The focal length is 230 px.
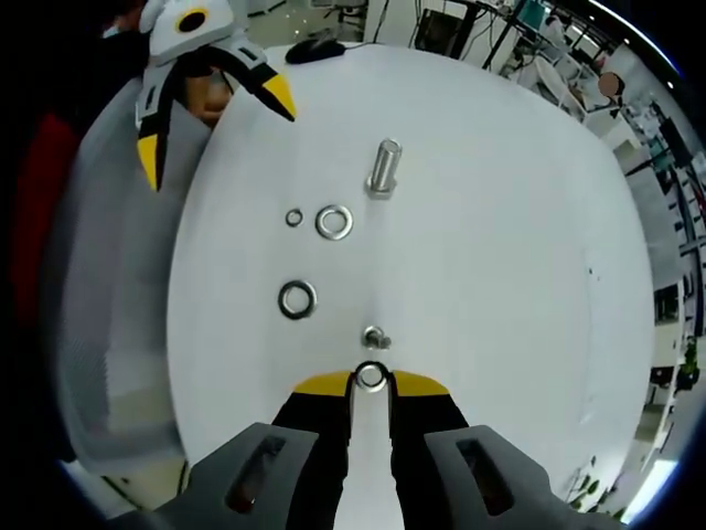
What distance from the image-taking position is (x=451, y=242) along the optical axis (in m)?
0.231

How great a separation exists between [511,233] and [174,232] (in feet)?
1.342

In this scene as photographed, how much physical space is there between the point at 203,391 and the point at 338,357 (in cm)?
15.3

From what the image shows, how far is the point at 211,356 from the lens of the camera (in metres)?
0.187

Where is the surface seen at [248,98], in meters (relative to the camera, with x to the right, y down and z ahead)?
(-0.176, -0.265, 0.263)

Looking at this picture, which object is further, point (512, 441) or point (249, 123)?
point (249, 123)

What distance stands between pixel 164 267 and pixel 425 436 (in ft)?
0.967

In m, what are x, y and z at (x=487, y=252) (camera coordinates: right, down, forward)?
(0.140, -0.018, 0.233)

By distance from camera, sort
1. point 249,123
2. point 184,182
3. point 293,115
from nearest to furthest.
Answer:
point 293,115 → point 184,182 → point 249,123

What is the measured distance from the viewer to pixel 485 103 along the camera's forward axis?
302mm

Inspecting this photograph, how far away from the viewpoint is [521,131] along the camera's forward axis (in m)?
0.295

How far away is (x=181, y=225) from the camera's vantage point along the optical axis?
0.213 metres

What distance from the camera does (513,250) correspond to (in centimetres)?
23.7

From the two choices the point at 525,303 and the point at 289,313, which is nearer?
the point at 289,313

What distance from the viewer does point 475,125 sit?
28.1cm

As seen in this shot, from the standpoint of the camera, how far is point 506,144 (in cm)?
28.0

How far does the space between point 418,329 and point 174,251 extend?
11.01 inches

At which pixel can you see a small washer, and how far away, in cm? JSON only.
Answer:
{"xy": [372, 377], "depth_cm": 12.4}
